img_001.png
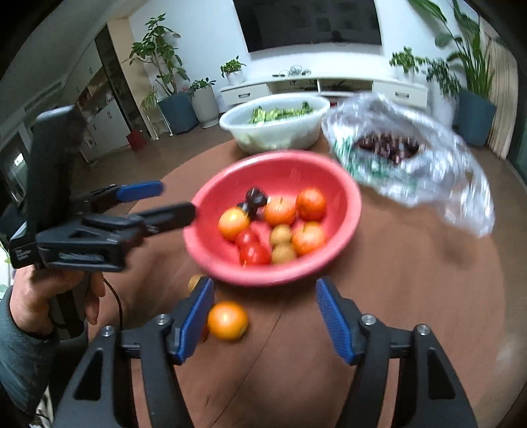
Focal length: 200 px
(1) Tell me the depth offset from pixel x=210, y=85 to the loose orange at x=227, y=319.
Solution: -1595 millimetres.
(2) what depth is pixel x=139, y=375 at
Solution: 150 millimetres.
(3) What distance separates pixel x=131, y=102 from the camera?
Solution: 2058 millimetres.
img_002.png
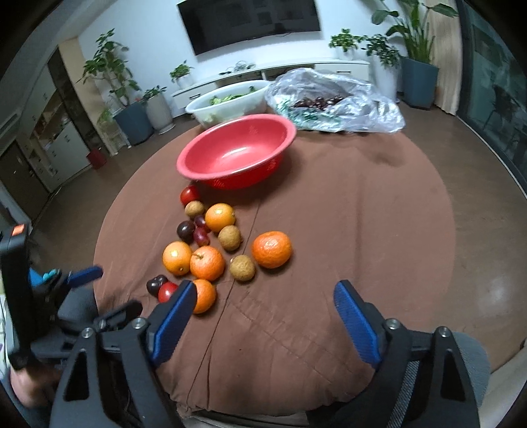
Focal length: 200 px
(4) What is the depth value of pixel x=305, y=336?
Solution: 158 millimetres.
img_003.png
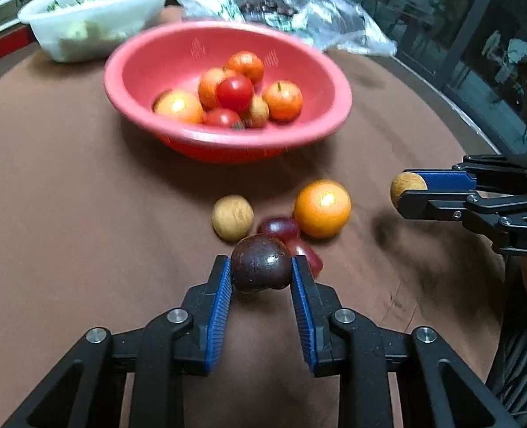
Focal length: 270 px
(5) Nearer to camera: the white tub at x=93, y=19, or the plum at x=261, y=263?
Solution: The plum.
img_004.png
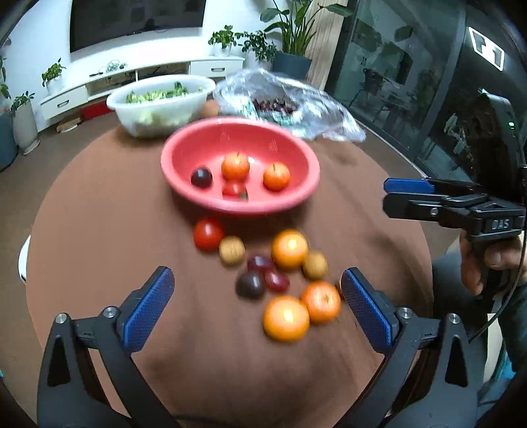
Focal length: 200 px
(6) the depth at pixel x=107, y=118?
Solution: 1328 millimetres.
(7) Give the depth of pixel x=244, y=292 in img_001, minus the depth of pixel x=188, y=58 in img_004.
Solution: -1220 millimetres.
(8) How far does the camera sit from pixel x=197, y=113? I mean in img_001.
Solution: 1956 millimetres.
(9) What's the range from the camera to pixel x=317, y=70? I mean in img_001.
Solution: 1504 millimetres.
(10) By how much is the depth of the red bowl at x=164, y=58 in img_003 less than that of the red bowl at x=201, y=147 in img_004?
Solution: 69 millimetres.
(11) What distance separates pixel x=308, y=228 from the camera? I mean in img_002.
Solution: 229 millimetres.
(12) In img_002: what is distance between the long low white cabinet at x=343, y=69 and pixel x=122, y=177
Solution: 2351 millimetres.
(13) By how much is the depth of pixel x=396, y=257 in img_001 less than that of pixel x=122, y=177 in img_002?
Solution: 1431 millimetres.
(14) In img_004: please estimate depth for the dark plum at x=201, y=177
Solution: 252 millimetres.
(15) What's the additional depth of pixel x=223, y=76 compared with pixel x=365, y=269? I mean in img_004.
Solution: 1399 millimetres.
